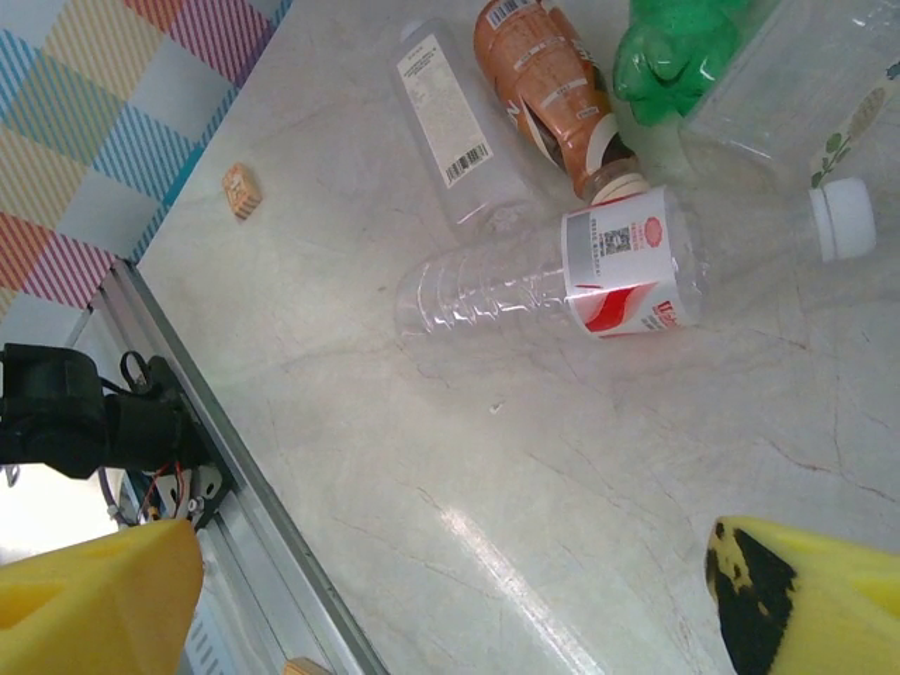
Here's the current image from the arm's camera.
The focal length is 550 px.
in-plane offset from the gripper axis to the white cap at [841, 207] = 15.4 centimeters right, 2.4 centimeters up
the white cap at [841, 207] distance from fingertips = 21.6 centimeters
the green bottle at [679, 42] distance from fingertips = 27.7 centimeters
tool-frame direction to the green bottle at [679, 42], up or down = up
